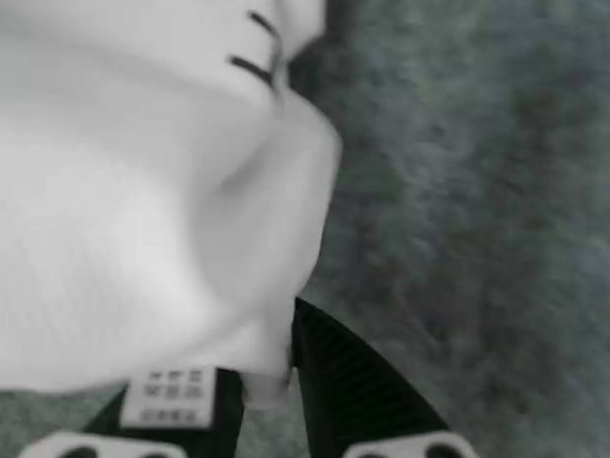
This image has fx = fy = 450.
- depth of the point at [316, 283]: 173 mm
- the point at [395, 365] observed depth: 191 mm
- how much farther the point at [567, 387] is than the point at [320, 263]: 38 mm
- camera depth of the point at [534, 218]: 182 mm
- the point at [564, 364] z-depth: 205 mm
